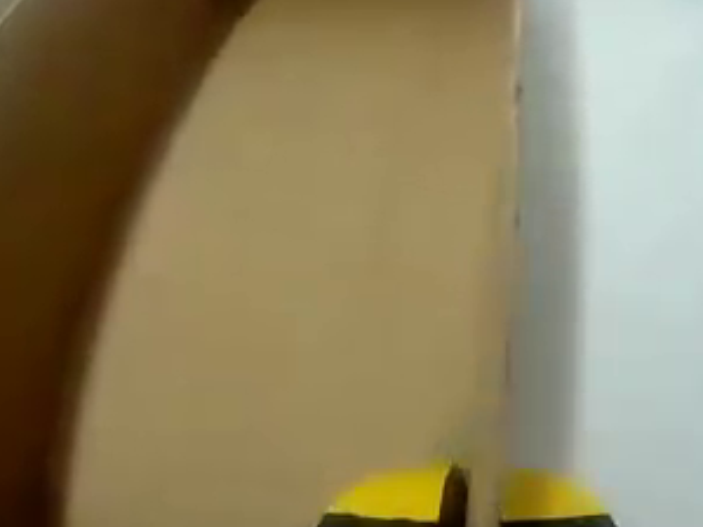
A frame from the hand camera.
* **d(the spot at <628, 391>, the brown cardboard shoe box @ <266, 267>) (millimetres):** 118
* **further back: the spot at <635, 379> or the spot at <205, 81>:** spot at <205, 81>
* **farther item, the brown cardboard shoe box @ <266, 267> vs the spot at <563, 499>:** brown cardboard shoe box @ <266, 267>
